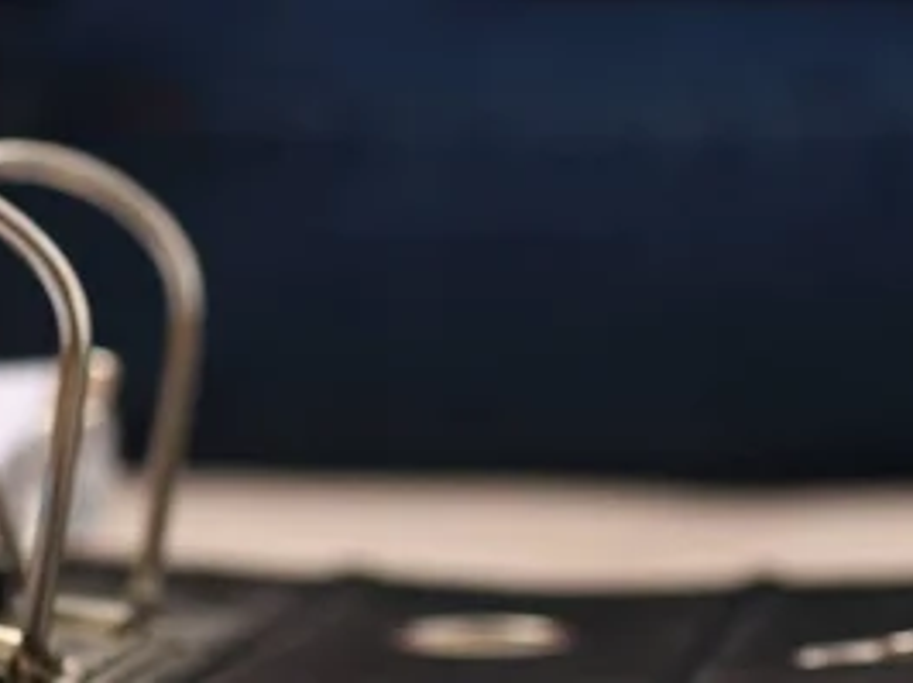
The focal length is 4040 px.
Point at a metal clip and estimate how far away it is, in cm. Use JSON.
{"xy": [176, 338], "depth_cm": 57.7}
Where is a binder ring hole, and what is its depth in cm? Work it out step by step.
Location: (485, 636)
Edge pixels: (399, 636), (568, 636)
Apparent span = 568 - 399 = 169 px
Real span ~ 2.3 cm
Distance from the camera = focal length * real span / apparent span = 4040 * 2.3 / 169 = 55.0 cm
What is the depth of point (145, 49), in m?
0.69
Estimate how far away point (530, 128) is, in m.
0.68
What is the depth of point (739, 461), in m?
0.70
